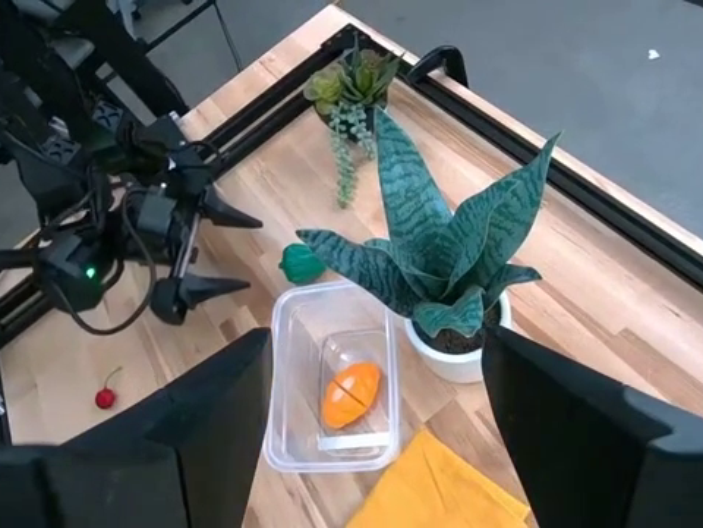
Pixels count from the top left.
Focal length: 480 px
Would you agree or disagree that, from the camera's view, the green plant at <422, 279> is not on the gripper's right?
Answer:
Disagree
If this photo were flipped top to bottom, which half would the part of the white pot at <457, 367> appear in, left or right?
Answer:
Right
